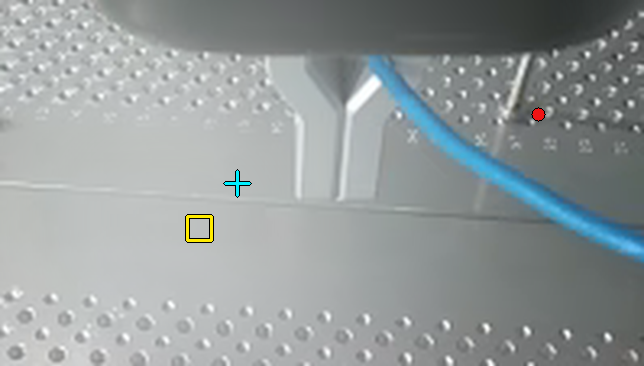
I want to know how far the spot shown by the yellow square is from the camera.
53 cm
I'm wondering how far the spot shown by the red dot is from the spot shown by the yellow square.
22 cm
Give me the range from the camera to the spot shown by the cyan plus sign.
55 cm
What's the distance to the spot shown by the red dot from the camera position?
60 cm
